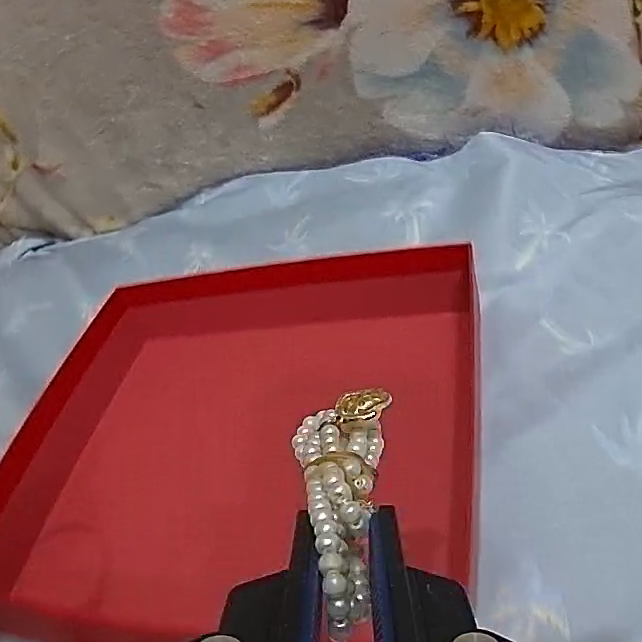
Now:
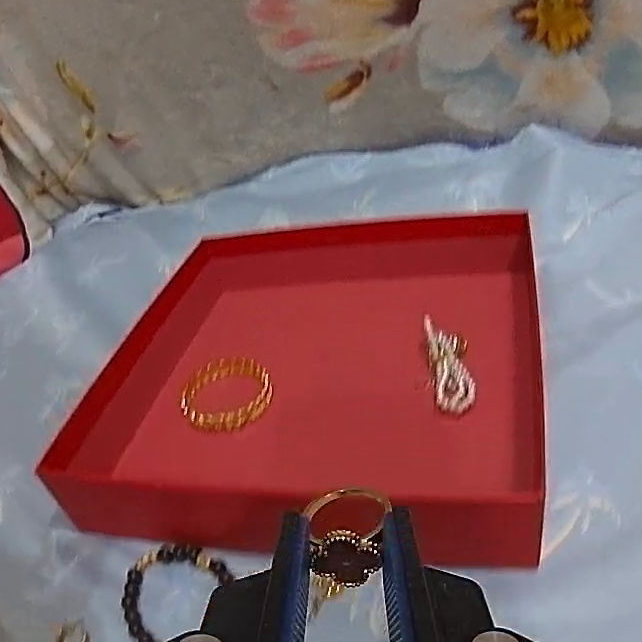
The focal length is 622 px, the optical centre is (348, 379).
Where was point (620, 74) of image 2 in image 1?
[580, 68]
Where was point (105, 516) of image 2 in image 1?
[14, 619]
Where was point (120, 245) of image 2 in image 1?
[46, 289]
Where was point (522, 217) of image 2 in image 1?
[464, 249]
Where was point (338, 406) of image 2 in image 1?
[255, 488]
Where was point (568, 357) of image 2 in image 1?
[517, 421]
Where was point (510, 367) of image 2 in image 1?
[450, 436]
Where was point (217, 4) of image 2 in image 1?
[128, 19]
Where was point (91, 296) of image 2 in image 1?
[14, 350]
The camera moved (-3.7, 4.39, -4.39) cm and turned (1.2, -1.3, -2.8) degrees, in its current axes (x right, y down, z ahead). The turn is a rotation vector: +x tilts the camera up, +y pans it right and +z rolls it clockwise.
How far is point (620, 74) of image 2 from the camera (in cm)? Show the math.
In image 1: (580, 68)
Lens distortion: too large to triangulate
Estimated depth: about 45.0 cm
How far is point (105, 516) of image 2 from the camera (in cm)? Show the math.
In image 1: (14, 619)
Lens distortion: too large to triangulate
Estimated depth: about 29.0 cm
